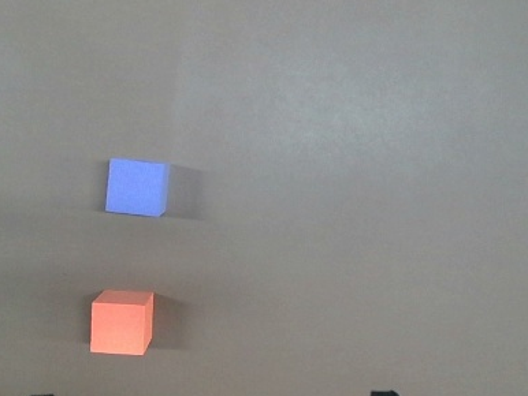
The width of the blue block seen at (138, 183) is seven centimetres.
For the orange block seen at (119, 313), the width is seven centimetres.
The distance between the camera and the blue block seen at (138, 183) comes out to sixty centimetres.
